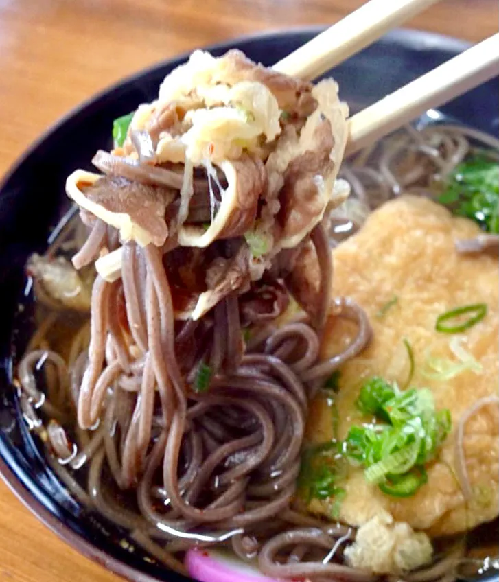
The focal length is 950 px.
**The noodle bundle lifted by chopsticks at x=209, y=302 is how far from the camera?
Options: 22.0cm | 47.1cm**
22.0cm

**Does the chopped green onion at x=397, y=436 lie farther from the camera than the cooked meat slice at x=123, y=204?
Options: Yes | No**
Yes

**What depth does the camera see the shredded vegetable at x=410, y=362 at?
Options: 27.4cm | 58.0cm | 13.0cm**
27.4cm

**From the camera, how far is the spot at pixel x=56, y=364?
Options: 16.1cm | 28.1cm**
28.1cm

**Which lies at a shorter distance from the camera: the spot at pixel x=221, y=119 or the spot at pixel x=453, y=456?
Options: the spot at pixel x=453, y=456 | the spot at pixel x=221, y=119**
the spot at pixel x=221, y=119

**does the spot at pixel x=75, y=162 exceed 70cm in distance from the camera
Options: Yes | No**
No

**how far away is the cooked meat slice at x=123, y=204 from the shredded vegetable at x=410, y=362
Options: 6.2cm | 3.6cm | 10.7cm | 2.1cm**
10.7cm

